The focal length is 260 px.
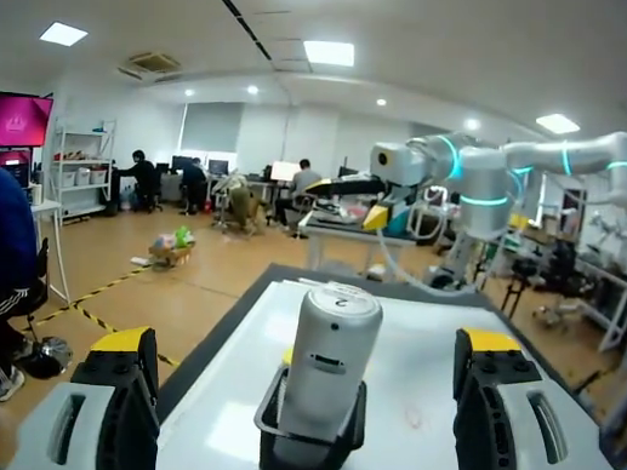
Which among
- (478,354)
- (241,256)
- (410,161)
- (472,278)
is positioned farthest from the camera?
(241,256)

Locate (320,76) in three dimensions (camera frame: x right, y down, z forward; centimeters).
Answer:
(11.9, -238.7, 335.6)

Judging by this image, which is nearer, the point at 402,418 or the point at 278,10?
the point at 402,418

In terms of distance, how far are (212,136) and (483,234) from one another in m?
5.29

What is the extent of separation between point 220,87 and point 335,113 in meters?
2.28

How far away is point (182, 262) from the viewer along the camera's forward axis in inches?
95.20

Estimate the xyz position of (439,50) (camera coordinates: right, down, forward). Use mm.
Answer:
(1382, -1973, 1988)

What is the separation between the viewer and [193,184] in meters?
4.56

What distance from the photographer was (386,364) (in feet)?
1.19

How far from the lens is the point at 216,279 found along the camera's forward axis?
7.360ft

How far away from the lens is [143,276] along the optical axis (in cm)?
193.9

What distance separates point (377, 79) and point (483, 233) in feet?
12.09

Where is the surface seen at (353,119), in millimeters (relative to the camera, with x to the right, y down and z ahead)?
(786, -2241, 4590)

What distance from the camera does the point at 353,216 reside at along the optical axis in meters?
1.67

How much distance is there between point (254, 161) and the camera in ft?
15.81

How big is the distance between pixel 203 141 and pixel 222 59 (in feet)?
6.84

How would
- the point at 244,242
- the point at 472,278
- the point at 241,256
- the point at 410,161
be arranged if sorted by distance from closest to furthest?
the point at 410,161, the point at 472,278, the point at 241,256, the point at 244,242

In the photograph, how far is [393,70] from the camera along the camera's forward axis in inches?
111.87

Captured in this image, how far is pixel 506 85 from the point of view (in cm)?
212.2

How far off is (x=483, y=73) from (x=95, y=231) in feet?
17.91

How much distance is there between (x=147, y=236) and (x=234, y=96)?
10.603ft

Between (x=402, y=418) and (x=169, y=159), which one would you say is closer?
(x=402, y=418)

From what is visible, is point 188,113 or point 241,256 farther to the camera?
point 188,113
